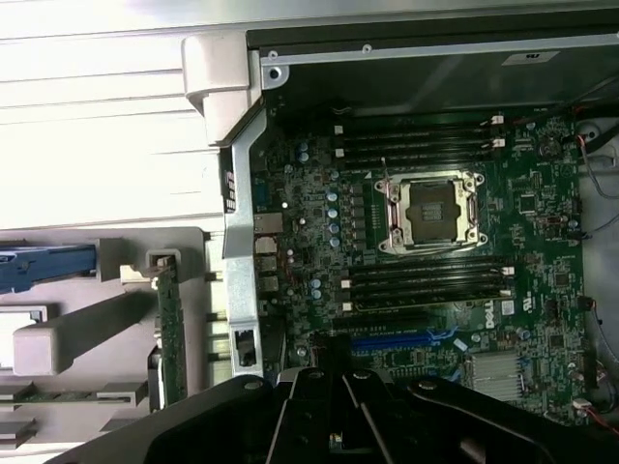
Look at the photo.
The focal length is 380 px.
Q: is the camera less than 30 inches away from the gpu at [172, 333]
A: yes
Q: Looking at this photo, is the surface at [177, 379] or the surface at [279, 51] farther from where the picture was taken?
A: the surface at [177, 379]
Q: how far away is the surface at [566, 217] from the camera in this shot
[inches]
A: roughly 13.5 inches
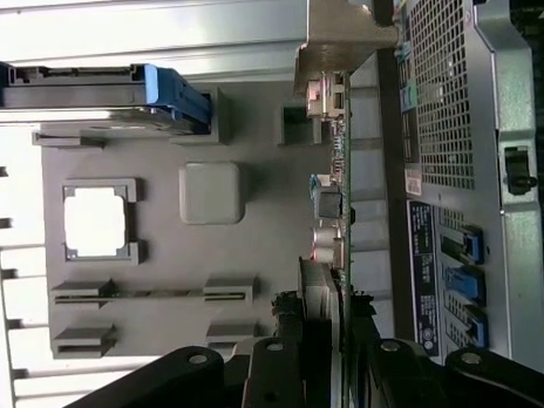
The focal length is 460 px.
Q: is the camera less than 7 inches away from the tray at [177, 243]
A: no
Q: Looking at this photo, is the processor at [101, 221] or the hard drive at [76, 87] farther from where the picture was taken?
A: the processor
Q: how far away is the surface at [425, 371] from the camera in this shot
[inches]
A: roughly 3.8 inches
